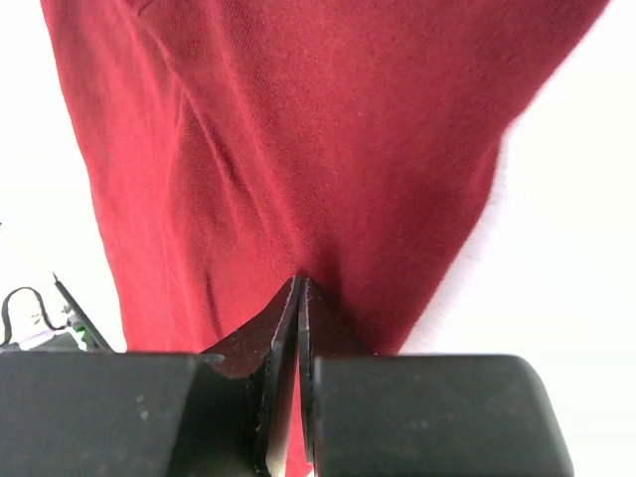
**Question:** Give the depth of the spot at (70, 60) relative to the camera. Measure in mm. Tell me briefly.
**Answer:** The camera is 198mm from the spot at (70, 60).

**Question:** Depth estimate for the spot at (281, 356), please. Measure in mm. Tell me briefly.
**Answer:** Maybe 78mm.

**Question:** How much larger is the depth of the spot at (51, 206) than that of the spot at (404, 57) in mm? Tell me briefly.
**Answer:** Around 292mm deeper.

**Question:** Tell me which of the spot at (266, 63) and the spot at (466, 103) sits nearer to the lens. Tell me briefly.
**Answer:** I'd say the spot at (466, 103).

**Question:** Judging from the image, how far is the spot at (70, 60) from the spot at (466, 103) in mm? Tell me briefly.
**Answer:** They're about 208mm apart.

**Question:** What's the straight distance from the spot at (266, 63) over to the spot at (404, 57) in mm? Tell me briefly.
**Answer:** Roughly 45mm.

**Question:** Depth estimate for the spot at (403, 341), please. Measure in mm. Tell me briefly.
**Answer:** 122mm from the camera.

